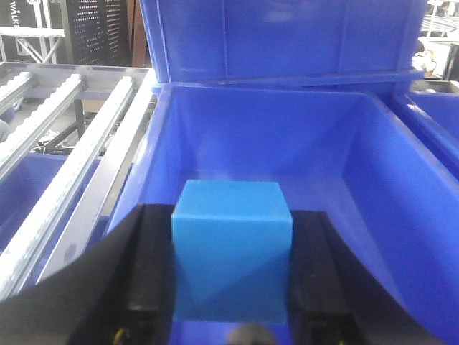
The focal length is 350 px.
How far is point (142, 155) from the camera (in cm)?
40.5
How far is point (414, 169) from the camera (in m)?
0.45
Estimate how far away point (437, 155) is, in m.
0.47
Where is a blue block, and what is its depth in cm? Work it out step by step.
Position in the image: (232, 251)
Edge pixels: (229, 322), (233, 181)
Apparent span = √((233 - 229)² + (322 - 181)²) = 141 px
Actual span ≈ 4.5 cm
Distance = focal length · actual span / apparent span = 350 · 4.5 / 141 = 11.2 cm
